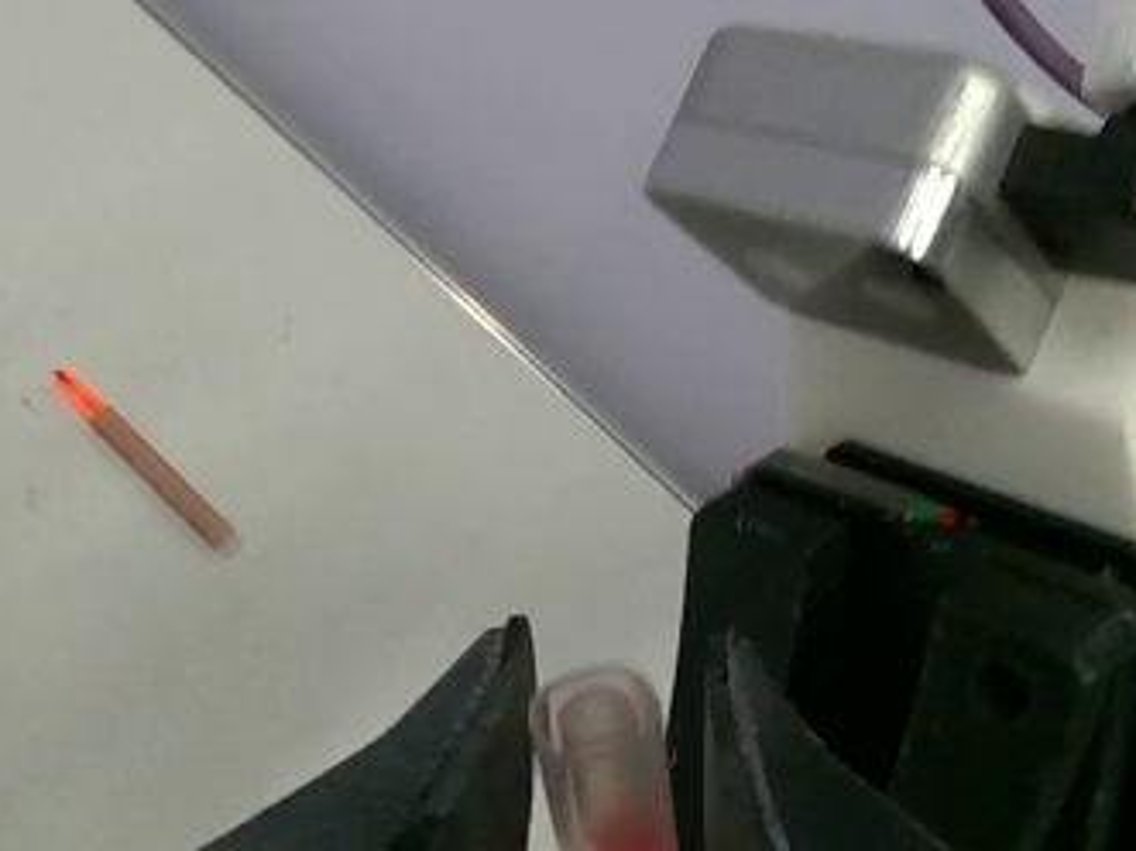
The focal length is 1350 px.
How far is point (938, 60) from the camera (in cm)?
14.5
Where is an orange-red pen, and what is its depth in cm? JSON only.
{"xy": [97, 410], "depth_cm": 57.1}
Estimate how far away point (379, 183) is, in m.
0.83
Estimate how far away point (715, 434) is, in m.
0.84
